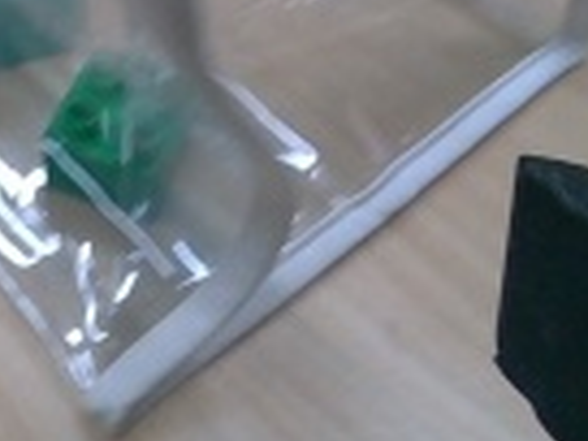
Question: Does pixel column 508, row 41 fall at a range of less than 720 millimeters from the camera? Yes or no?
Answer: Yes

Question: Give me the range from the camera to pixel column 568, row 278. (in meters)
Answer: The depth is 0.092 meters.

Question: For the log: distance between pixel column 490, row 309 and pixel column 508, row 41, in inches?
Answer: That's roughly 4.1 inches.

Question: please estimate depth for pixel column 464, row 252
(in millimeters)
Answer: About 259 millimeters.

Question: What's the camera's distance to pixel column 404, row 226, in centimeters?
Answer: 26.0 centimeters from the camera.

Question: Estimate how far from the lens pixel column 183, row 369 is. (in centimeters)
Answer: Close to 20.9 centimeters.

